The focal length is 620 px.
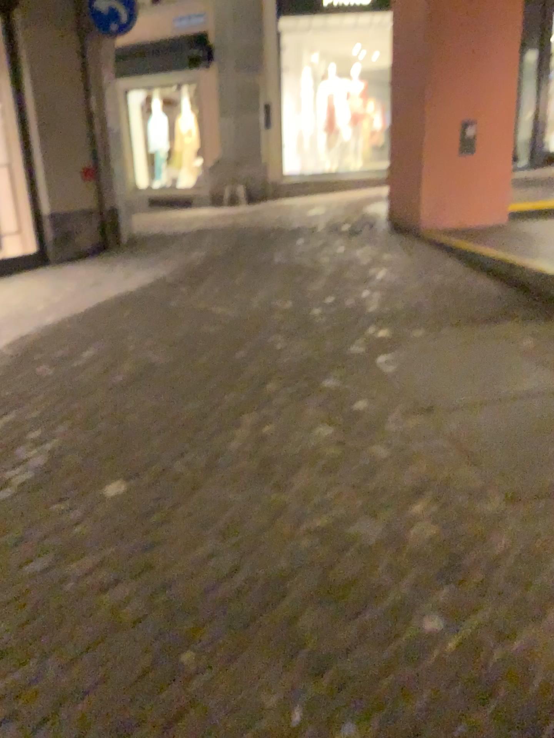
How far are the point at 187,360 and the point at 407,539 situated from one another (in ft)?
6.80

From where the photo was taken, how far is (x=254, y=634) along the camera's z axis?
167cm

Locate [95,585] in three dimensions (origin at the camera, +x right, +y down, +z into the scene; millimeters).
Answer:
(-555, 690, 1911)

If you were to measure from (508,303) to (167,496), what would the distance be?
2774 mm

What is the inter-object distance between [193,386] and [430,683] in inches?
84.5

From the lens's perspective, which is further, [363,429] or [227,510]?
[363,429]

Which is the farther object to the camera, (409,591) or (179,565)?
(179,565)

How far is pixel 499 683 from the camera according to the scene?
4.78 feet

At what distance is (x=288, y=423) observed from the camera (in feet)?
9.34

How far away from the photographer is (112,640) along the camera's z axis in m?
1.70

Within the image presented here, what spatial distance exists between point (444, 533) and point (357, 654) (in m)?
0.58

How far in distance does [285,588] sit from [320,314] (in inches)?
105

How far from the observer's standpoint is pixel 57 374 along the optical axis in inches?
148

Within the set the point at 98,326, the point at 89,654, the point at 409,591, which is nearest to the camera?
the point at 89,654

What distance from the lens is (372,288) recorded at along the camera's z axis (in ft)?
15.5

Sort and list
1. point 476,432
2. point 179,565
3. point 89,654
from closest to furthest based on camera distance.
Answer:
1. point 89,654
2. point 179,565
3. point 476,432

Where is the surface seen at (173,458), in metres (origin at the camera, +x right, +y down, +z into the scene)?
(-0.44, 0.41, 2.63)

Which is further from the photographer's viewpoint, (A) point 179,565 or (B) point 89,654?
(A) point 179,565

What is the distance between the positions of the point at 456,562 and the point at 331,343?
2027 millimetres

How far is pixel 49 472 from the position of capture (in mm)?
2637

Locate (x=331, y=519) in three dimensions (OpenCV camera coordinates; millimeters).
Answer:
(192, 543, 2135)

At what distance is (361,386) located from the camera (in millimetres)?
3143

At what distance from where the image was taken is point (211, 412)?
303 centimetres
